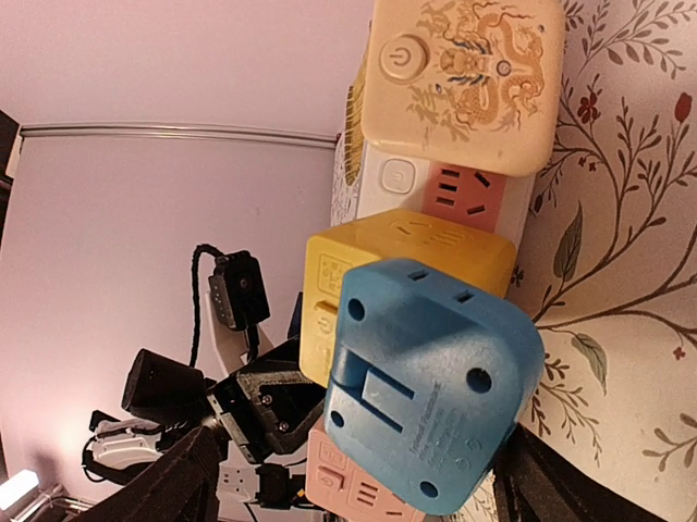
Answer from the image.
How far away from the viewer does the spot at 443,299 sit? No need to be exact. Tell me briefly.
Roughly 8 cm from the viewpoint.
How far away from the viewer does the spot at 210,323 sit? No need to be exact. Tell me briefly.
Roughly 26 cm from the viewpoint.
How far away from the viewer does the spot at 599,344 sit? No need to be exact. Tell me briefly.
Roughly 11 cm from the viewpoint.
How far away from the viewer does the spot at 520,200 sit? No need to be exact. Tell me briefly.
Roughly 14 cm from the viewpoint.
